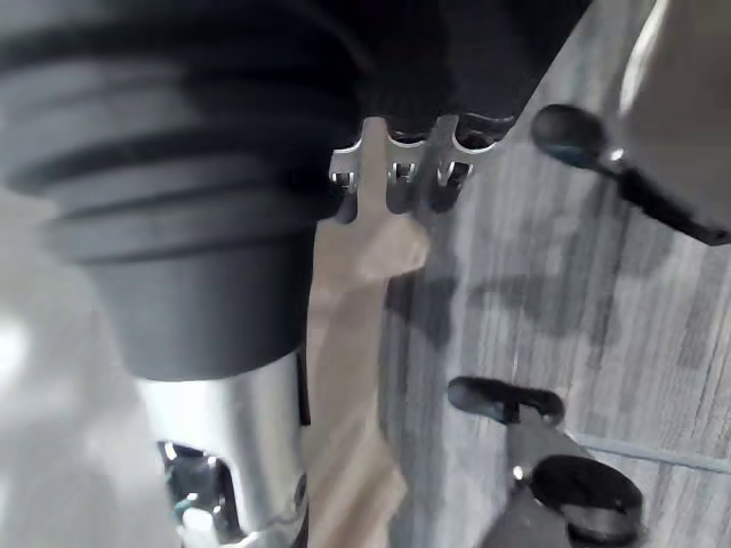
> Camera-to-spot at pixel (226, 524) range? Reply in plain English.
It's 2.9 inches away.
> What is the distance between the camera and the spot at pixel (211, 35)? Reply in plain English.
Approximately 1.6 inches.
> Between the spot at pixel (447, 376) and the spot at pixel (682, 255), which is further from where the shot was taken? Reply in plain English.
I think the spot at pixel (447, 376).
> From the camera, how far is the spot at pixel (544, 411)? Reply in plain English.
Roughly 17.4 inches from the viewpoint.
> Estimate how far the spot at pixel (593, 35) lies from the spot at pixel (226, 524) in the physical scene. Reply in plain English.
Somewhere around 27.0 inches.
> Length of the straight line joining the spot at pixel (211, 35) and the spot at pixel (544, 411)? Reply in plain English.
They're about 20.2 inches apart.
